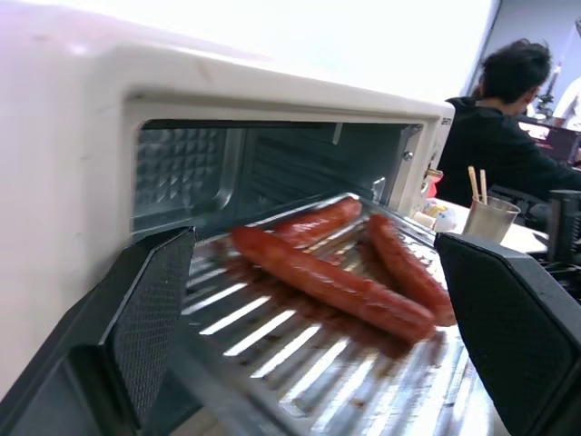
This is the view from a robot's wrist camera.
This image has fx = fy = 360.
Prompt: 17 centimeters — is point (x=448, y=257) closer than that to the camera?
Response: Yes.

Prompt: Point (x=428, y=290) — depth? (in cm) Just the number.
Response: 21.4

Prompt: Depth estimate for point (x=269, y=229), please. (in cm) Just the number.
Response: 24.8

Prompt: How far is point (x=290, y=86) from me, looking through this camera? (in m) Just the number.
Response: 0.136

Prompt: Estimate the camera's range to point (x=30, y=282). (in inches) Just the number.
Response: 3.7

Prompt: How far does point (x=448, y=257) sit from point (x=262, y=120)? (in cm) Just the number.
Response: 8.9

